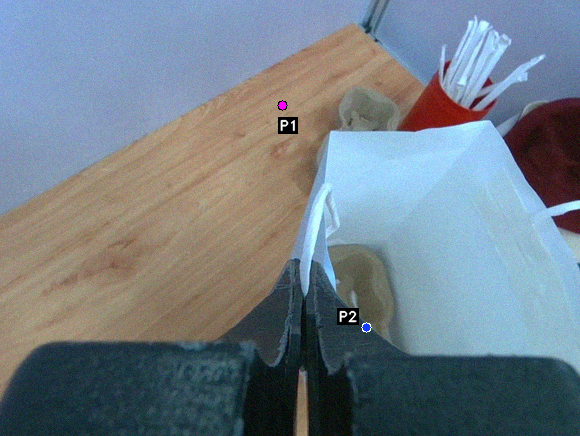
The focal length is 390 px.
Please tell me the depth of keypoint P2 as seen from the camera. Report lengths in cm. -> Approximately 8.3cm
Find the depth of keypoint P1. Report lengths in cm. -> Approximately 72.1cm
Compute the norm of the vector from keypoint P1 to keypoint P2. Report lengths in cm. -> Approximately 67.8cm
